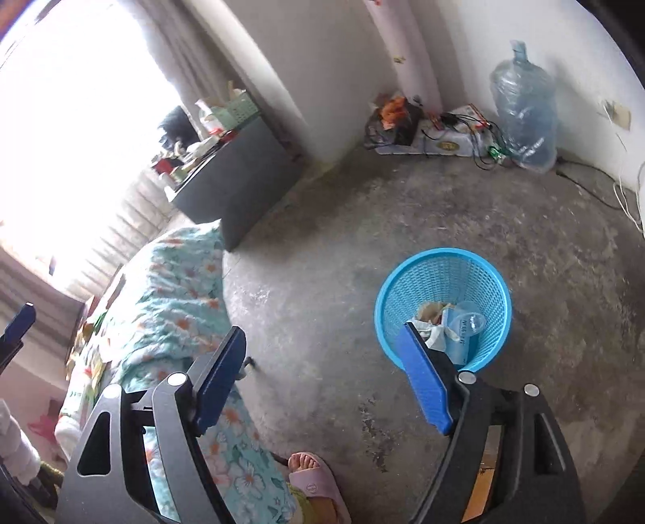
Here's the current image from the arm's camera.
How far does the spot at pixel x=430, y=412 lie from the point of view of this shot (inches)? Roughly 2.8 inches from the viewpoint.
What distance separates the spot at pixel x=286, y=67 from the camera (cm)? 79.9 centimetres, roughly.
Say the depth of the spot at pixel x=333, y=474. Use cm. It's 47.3 centimetres away.
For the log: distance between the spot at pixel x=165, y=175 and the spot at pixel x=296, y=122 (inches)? 26.0 inches or so.
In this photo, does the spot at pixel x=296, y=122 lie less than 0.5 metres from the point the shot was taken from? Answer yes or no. no
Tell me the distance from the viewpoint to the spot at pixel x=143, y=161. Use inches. It's 65.9 inches away.
